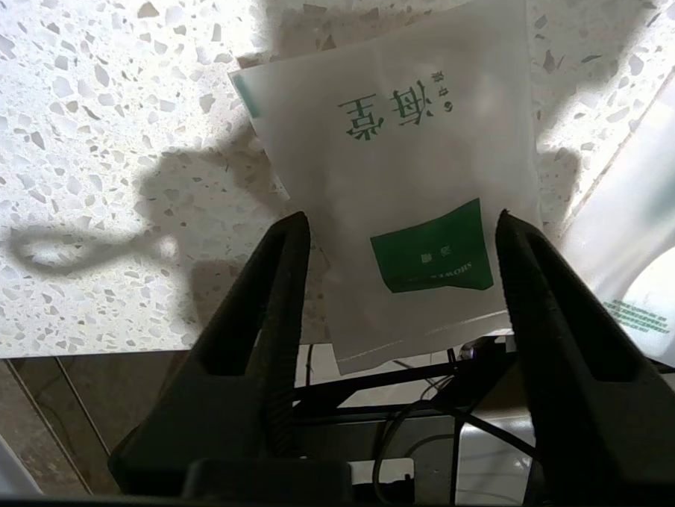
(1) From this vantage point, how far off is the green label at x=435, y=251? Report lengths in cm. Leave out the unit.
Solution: 14.9
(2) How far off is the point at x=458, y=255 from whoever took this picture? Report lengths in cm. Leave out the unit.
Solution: 14.9
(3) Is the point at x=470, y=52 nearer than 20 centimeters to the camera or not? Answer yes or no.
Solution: Yes.
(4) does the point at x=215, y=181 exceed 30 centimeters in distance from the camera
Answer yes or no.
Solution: No.
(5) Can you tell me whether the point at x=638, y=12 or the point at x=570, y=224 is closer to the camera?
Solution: point at x=638, y=12
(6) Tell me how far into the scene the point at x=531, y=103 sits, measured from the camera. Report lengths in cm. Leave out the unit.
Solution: 12.6
